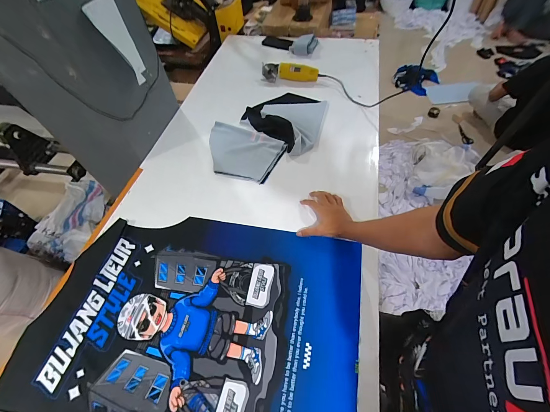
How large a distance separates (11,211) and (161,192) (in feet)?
4.703

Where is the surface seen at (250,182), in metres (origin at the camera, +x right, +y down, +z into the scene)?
(-0.076, -0.073, 0.804)

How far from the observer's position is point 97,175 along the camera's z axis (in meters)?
1.046

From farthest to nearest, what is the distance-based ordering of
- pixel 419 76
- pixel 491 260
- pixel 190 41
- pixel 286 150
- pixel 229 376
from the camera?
pixel 419 76 > pixel 190 41 > pixel 286 150 > pixel 229 376 > pixel 491 260

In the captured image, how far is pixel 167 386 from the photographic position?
520mm

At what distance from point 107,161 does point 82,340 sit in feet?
2.143

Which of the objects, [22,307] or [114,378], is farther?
[22,307]

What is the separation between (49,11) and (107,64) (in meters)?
0.146

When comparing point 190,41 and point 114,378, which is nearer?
point 114,378

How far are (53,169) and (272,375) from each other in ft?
5.104

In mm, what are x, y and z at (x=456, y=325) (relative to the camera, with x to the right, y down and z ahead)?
(238, 156, 337)

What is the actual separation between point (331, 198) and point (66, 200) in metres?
1.375

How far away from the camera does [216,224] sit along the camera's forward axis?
2.401 ft

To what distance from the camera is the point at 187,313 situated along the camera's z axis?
1.967 feet

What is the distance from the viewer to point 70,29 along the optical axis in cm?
63.4

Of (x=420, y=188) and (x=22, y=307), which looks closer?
(x=22, y=307)

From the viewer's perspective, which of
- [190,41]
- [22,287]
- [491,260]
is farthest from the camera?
[190,41]

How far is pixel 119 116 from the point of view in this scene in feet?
2.658

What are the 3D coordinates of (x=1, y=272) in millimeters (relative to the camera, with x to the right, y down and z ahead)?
(-1012, 247, 954)

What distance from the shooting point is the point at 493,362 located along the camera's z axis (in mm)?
244

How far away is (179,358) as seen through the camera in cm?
54.8

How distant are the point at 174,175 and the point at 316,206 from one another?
0.472 metres

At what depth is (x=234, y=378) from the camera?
523 mm
